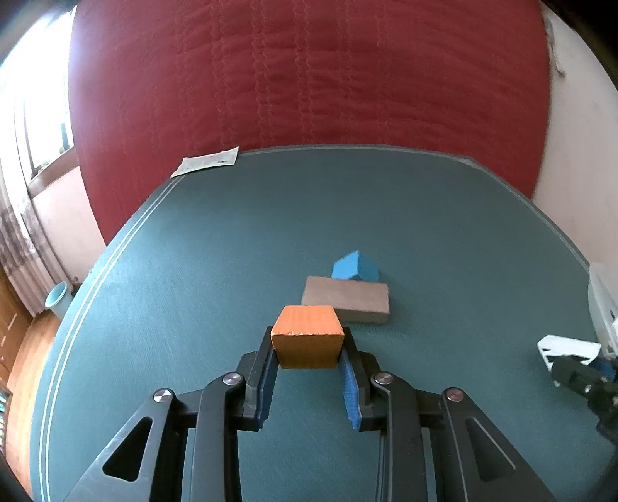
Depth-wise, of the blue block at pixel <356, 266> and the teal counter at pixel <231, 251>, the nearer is the blue block.
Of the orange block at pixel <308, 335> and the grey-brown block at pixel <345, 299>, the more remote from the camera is the grey-brown block.
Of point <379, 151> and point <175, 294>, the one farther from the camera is point <379, 151>.
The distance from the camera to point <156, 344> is 141 mm.
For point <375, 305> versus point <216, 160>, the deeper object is point <216, 160>.
